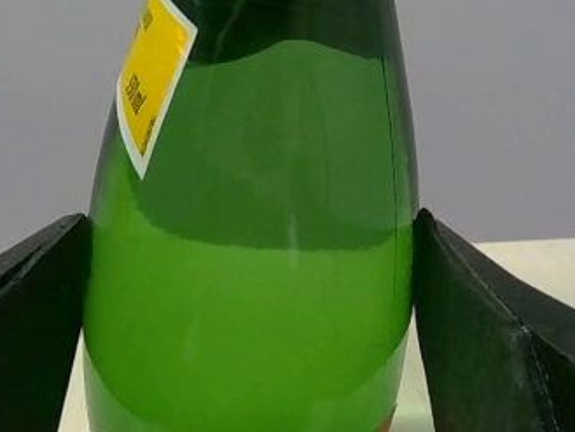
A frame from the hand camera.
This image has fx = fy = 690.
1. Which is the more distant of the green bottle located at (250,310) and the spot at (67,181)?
spot at (67,181)
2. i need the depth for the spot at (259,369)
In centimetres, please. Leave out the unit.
11.9
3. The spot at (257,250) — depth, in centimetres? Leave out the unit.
11.3
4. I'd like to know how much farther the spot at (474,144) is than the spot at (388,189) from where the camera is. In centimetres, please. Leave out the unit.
36.2
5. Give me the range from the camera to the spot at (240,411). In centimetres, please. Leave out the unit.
12.1
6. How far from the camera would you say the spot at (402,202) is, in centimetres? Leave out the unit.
12.7
